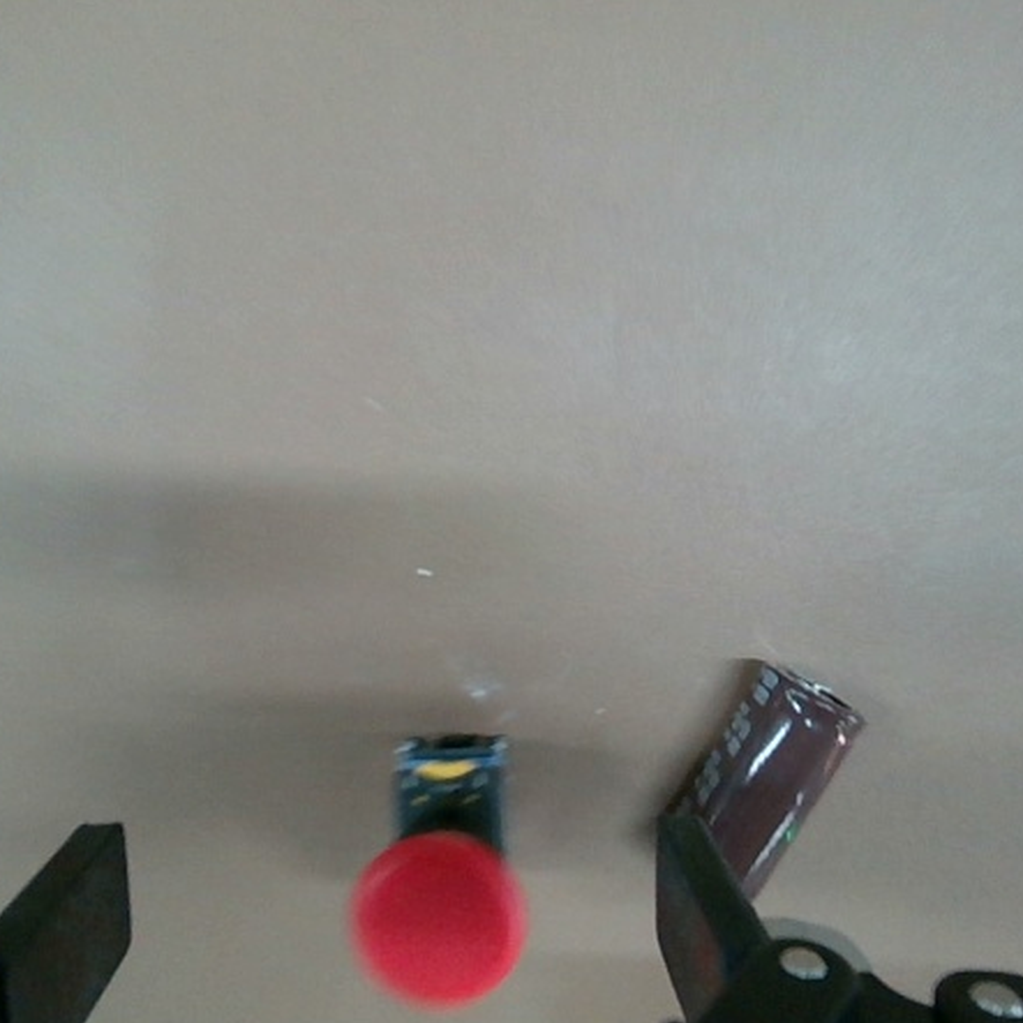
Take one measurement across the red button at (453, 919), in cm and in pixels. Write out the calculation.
Real size ≈ 3.7 cm
Edge pixels: (354, 919), (525, 919)
Size in pixels = 525 - 354 = 171 px
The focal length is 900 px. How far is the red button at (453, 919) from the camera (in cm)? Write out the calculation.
Depth = focal length · real size / size in pixels = 900 · 3.7 / 171 = 19.5 cm
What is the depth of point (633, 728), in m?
0.263
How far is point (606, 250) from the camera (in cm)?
25.1
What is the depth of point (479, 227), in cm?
25.2
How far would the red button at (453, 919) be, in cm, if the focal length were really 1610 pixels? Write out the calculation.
Depth = focal length · real size / size in pixels = 1610 · 3.7 / 171 = 34.8 cm
